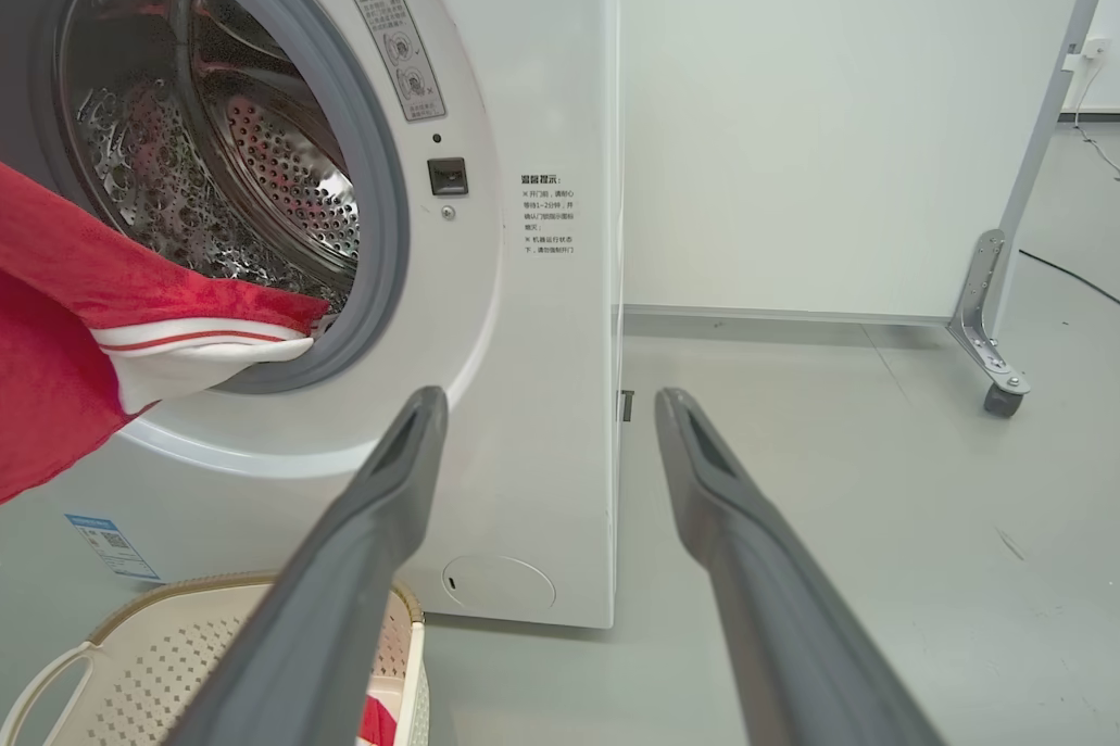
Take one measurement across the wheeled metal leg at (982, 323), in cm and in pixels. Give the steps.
Physical size ≈ 23.8 cm
Edge pixels: (972, 258), (997, 414)
Size in pixels = √((997 − 972)² + (414 − 258)²) = 158 px
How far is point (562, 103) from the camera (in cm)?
26.4
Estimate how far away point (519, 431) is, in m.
0.380
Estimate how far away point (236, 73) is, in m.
0.627
